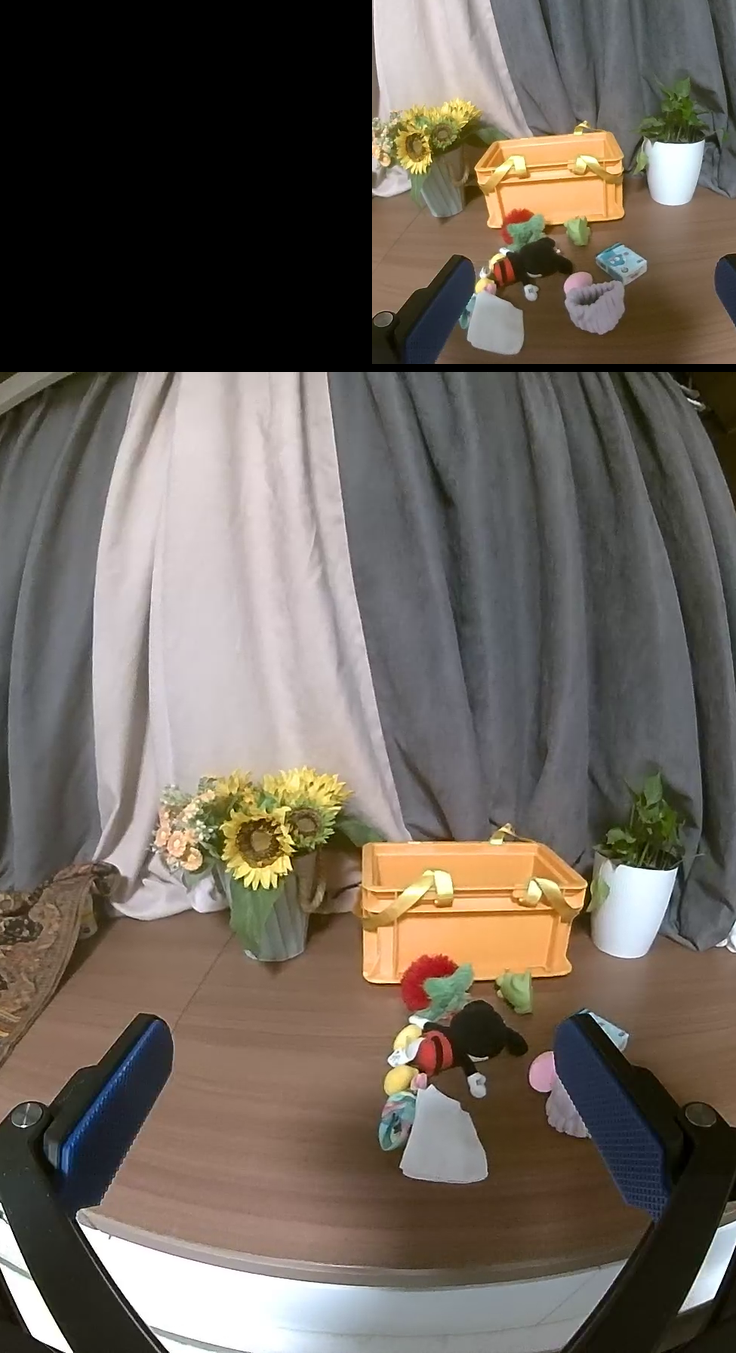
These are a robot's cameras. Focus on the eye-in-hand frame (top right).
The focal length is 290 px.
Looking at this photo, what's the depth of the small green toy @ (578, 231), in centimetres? 51.3 centimetres
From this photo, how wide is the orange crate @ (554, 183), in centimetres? 28.0 centimetres
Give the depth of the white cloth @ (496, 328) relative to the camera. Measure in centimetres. 33.4 centimetres
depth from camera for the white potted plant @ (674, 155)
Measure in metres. 0.587 metres
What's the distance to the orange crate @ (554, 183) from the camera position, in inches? 22.1 inches
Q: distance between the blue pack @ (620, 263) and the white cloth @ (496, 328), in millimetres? 216 millimetres
